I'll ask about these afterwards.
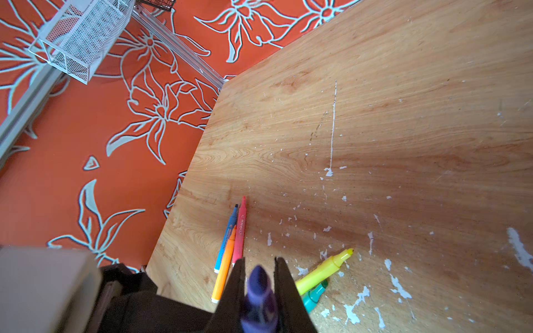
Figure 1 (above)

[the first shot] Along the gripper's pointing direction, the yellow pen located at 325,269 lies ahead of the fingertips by 3.2 inches.
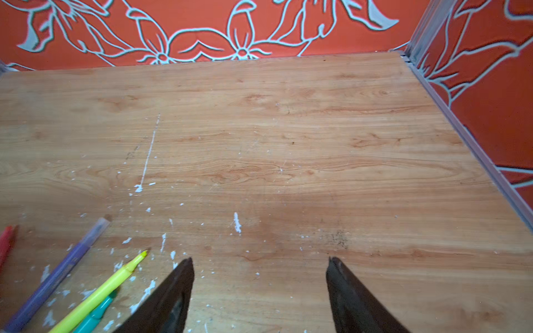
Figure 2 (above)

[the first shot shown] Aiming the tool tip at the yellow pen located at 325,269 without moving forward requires 3.1 inches right and 4.7 inches down.
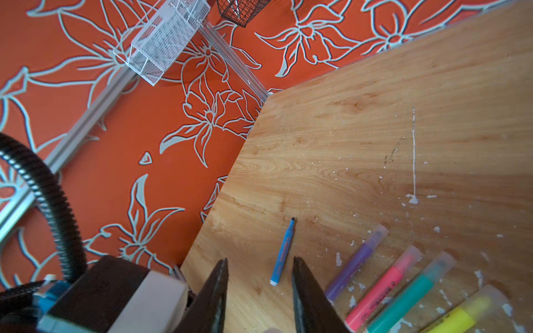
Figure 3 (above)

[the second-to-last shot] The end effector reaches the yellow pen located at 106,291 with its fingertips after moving 7.0 inches left, 5.5 inches down and 2.8 inches forward.
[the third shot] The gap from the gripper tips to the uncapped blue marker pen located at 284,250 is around 11.8 inches.
